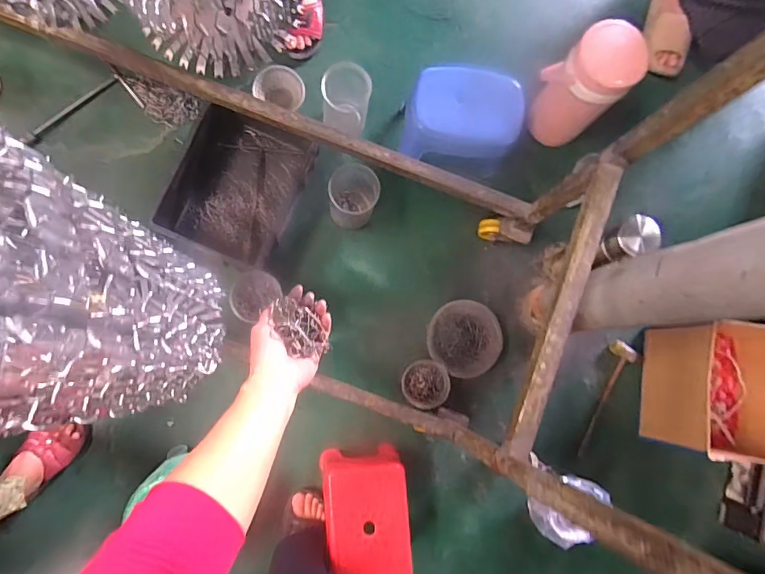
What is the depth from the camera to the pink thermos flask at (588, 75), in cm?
93.7
